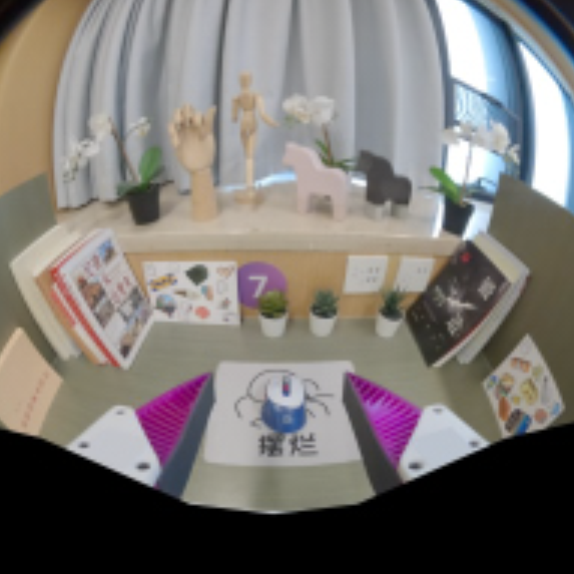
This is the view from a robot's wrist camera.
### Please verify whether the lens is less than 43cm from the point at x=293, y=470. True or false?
true

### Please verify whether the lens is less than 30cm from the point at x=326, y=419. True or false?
false

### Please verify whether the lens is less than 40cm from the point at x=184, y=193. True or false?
false

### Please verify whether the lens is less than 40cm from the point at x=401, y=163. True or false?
false

